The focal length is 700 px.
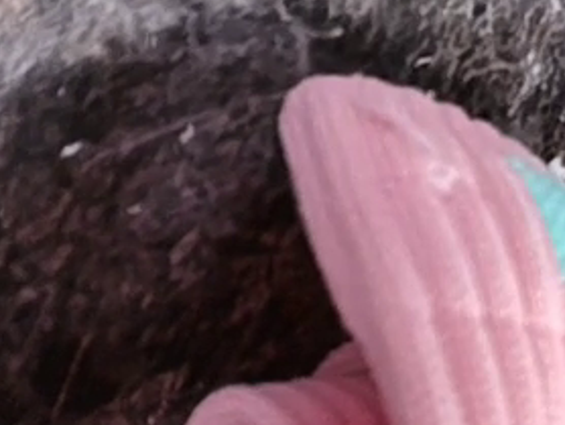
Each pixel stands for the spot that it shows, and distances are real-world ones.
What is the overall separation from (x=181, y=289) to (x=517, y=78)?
56 mm

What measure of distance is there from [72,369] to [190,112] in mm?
28

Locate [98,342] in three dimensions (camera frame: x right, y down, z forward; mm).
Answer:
(-19, 13, 67)

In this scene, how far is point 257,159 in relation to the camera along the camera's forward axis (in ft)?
0.239

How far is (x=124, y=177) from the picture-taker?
6.5 cm

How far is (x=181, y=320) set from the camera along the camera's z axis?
2.86 inches

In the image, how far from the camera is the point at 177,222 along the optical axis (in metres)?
0.069

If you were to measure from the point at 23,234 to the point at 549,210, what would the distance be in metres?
0.047

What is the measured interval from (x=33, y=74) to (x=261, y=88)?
0.93 inches

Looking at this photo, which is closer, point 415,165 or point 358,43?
point 415,165

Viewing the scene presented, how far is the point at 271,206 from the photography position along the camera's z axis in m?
0.075

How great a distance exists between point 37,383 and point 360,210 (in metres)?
0.036

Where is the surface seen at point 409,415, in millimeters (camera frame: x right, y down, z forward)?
(9, 15, 49)

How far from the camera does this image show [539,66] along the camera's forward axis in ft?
0.315

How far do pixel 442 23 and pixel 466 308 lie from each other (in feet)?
0.145

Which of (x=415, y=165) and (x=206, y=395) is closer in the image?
(x=415, y=165)

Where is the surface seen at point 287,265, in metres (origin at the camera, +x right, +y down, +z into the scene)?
(0.001, 0.006, 0.079)

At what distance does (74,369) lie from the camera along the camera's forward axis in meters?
0.066

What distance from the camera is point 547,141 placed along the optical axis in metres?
0.102

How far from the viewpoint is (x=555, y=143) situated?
0.104m

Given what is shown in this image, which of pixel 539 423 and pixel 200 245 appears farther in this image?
pixel 200 245
